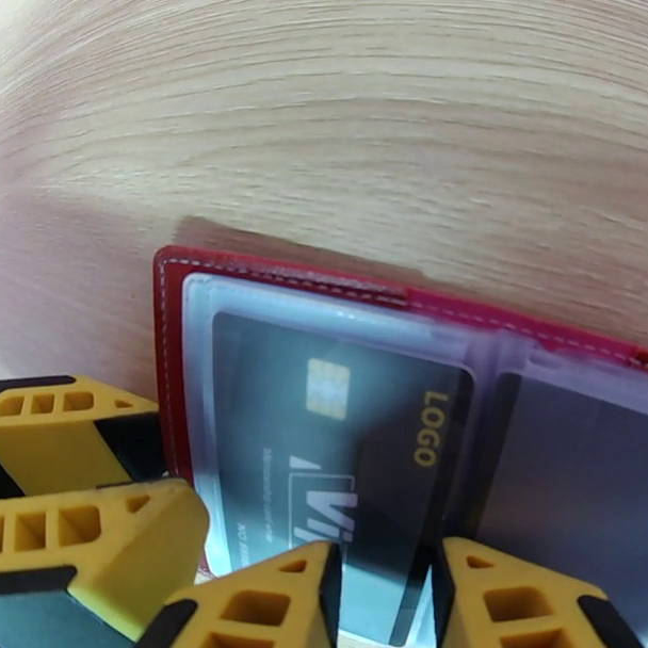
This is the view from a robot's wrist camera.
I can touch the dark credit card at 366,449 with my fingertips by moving 0.005m to the left, 0.024m up and 0.010m forward.
